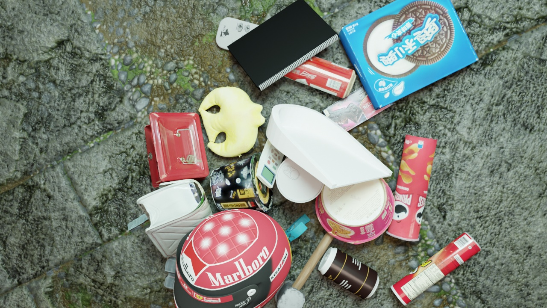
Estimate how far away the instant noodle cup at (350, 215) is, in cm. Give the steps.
Edge pixels: (315, 210), (393, 210)
True span across the line of sight ~ 17.2 cm
Apparent span = 393 - 315 = 78 px
Focal length ~ 390 px
Distance = focal length * true span / apparent span = 390 * 17.2 / 78 = 86.0 cm
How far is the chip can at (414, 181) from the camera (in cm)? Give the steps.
Edge pixels: (420, 136), (401, 239)
True span across the line of sight ~ 23.6 cm
Apparent span = sqrt((420 - 401)**2 + (239 - 136)**2) = 105 px
Distance = focal length * true span / apparent span = 390 * 23.6 / 105 = 87.7 cm
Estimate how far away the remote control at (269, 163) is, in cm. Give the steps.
Edge pixels: (268, 139), (270, 188)
True span across the line of sight ~ 11.2 cm
Apparent span = sqrt((270 - 268)**2 + (188 - 139)**2) = 49 px
Distance = focal length * true span / apparent span = 390 * 11.2 / 49 = 89.1 cm
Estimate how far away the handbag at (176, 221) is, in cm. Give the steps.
Edge pixels: (145, 232), (204, 191)
True span across the line of sight ~ 16.0 cm
Apparent span = sqrt((204 - 145)**2 + (232 - 191)**2) = 72 px
Distance = focal length * true span / apparent span = 390 * 16.0 / 72 = 86.7 cm
